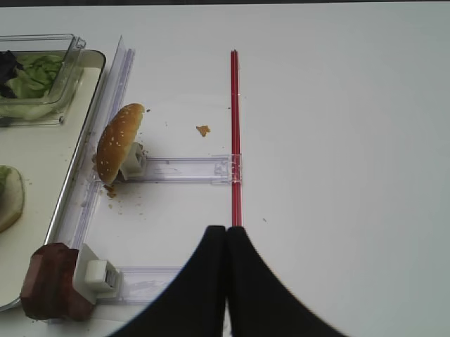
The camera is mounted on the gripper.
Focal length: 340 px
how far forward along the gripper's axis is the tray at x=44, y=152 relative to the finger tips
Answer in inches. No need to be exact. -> 12 inches.
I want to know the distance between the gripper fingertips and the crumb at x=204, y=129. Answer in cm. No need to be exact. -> 34 centimetres.
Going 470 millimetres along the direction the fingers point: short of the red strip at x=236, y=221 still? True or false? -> False.
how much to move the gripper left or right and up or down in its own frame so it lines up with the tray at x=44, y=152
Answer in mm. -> Move the gripper 222 millimetres to the left and 76 millimetres down.
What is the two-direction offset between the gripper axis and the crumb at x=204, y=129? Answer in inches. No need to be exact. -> Left: 1 inch, down: 2 inches.
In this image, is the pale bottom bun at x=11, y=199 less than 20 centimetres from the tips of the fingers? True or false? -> False.
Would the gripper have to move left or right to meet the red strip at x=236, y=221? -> Right.
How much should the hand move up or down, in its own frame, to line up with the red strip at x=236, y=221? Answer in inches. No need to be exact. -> Down: 5 inches.
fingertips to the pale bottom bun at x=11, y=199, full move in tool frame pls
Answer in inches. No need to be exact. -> Left: 9 inches, down: 4 inches, forward: 9 inches.
